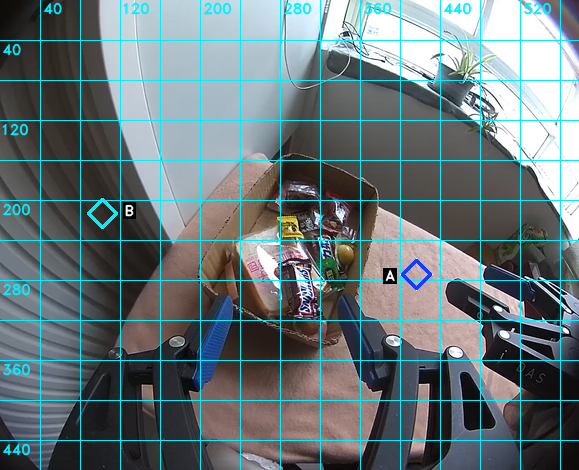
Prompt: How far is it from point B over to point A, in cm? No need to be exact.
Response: 54cm.

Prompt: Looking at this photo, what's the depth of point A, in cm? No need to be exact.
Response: 33cm.

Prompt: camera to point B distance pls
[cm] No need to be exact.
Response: 27cm.

